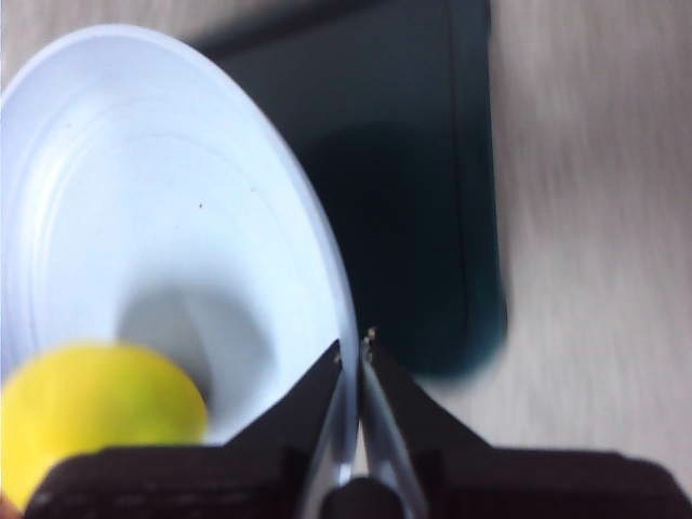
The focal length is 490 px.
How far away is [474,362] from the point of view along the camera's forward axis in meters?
0.191

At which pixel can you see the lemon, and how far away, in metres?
(98,406), 0.159 metres

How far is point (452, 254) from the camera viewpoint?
189 mm

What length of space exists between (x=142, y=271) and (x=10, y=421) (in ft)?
0.211

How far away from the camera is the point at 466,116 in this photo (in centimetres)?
18.1

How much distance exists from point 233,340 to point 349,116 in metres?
0.103

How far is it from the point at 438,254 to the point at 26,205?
0.168 m

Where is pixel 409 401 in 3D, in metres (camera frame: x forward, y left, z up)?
(0.095, -0.011, -0.028)

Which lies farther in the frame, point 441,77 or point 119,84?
point 441,77

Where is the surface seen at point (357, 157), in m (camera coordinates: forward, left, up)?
(0.206, -0.001, 0.043)

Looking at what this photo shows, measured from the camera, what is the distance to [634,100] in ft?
0.529

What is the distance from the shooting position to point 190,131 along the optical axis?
160 millimetres

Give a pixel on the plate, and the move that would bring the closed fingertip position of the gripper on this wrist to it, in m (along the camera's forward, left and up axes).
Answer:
[163, 207], offset (0.054, 0.070, 0.048)

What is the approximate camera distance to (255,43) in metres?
0.229

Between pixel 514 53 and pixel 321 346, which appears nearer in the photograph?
pixel 321 346

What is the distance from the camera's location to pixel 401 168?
19.6 centimetres

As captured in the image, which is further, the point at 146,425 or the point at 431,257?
the point at 431,257

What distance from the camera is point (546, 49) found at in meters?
0.173

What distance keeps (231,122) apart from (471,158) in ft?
0.286
